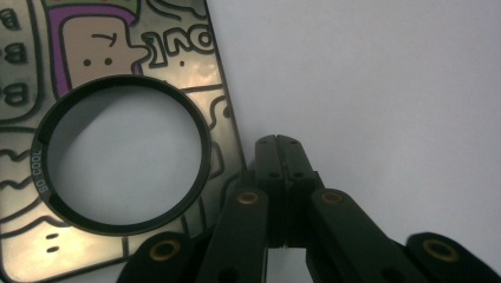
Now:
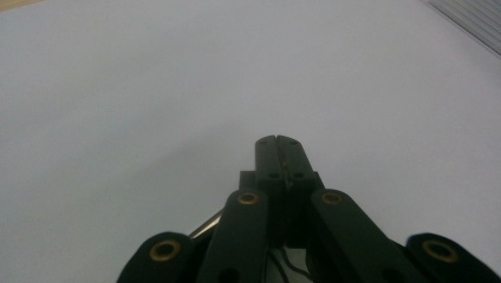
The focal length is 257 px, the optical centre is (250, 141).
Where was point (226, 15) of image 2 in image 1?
out of view
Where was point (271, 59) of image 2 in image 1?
out of view
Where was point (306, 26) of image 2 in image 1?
out of view
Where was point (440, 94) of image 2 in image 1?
out of view
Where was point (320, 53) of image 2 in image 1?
out of view
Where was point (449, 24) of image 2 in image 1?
out of view
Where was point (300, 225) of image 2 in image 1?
on the gripper
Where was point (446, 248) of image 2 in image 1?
on the gripper
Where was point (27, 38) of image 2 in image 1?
out of view
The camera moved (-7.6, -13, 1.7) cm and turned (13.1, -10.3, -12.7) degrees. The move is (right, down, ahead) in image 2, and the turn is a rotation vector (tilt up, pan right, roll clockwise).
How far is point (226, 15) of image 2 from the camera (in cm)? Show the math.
In image 1: out of view, so can't triangulate
Estimated depth ≈ 18.4 cm
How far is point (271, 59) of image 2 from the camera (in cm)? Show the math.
In image 1: out of view, so can't triangulate
Estimated depth ≈ 17.5 cm
